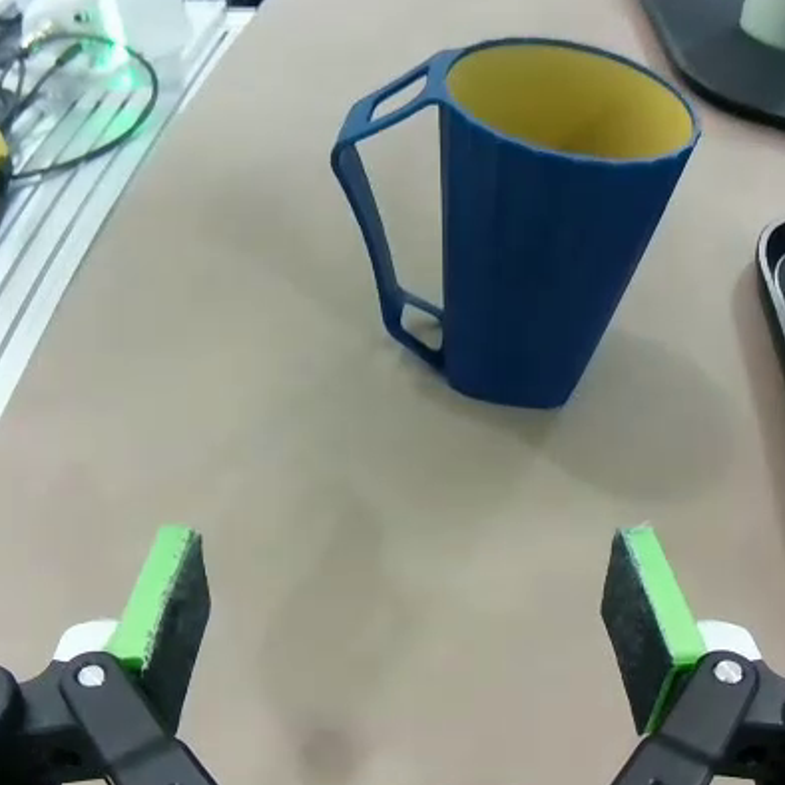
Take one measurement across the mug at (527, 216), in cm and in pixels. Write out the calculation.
Physical size: about 10.1 cm
Edge pixels: (341, 124), (634, 270)
Apparent size = sqrt((634 - 341)^2 + (270 - 124)^2) = 327 px
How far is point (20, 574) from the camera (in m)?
0.21
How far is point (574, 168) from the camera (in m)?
0.17
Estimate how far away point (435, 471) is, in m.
0.25
